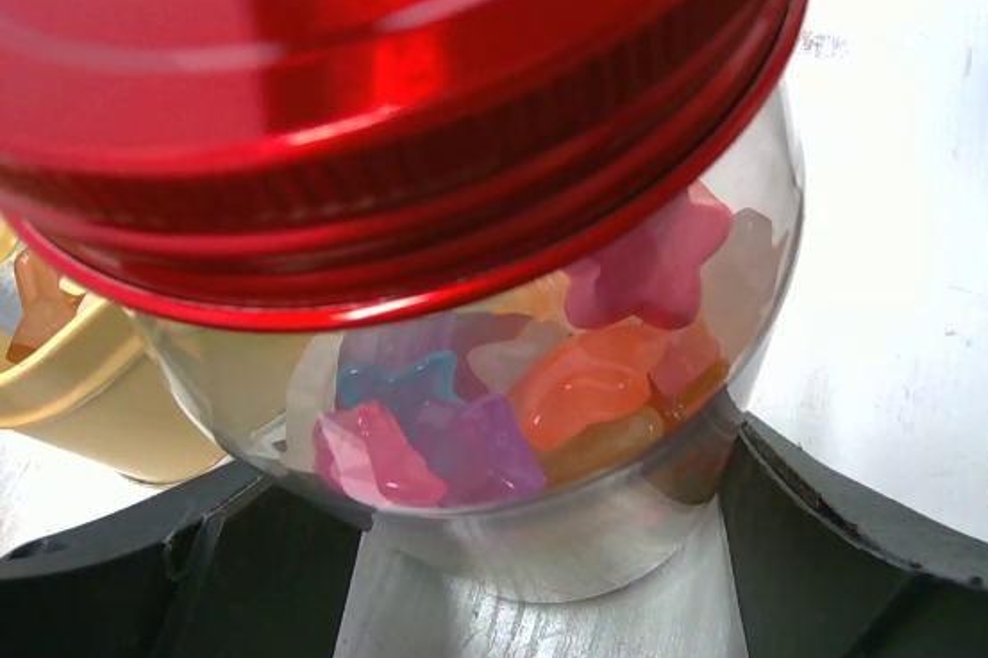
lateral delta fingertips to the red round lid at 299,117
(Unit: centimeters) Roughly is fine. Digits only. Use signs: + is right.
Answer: -1
